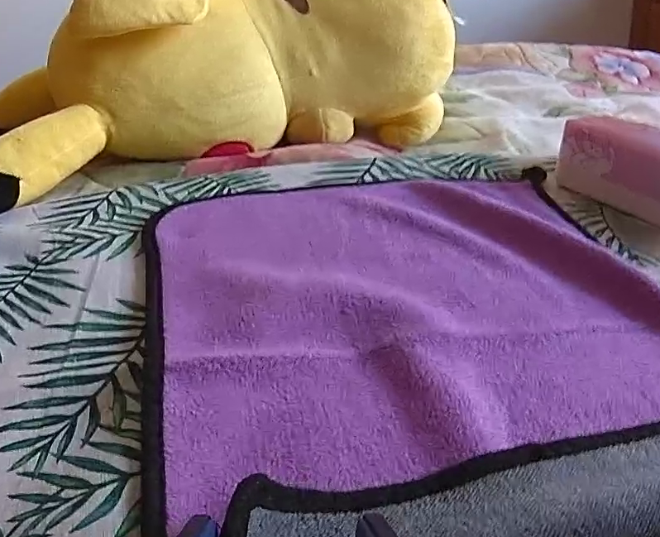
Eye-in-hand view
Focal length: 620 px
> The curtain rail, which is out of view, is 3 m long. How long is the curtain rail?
3 m
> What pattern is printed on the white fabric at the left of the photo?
green palm-like leaves
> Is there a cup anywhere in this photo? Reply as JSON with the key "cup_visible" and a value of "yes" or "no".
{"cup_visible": "no"}
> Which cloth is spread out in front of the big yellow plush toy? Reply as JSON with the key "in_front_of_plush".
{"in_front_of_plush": "purple towel with a black edge"}
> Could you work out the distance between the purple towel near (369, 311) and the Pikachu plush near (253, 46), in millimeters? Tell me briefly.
Just about 324mm.
